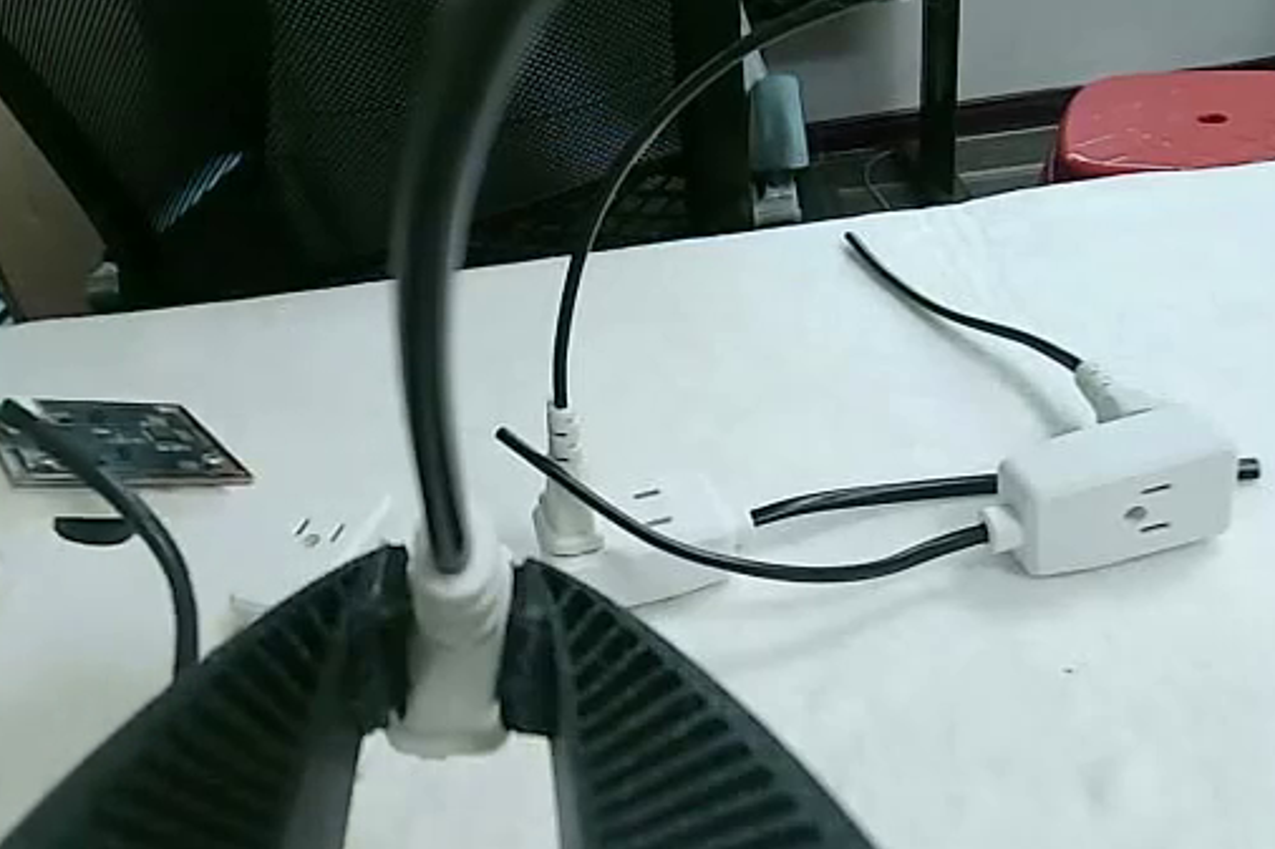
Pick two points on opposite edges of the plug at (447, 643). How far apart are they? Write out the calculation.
Actual size ≈ 1.0 cm
Edges: (409, 641), (502, 646)
Apparent size = √((502 − 409)² + (646 − 641)²) = 93 px
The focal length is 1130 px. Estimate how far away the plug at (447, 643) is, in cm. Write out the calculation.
Distance = focal length × actual size / apparent size = 1130 × 1.0 / 93 = 12.2 cm
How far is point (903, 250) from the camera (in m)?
0.425
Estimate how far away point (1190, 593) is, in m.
0.273
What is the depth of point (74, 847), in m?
0.084
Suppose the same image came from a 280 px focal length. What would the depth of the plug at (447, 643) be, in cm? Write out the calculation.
Distance = focal length × actual size / apparent size = 280 × 1.0 / 93 = 3.0 cm
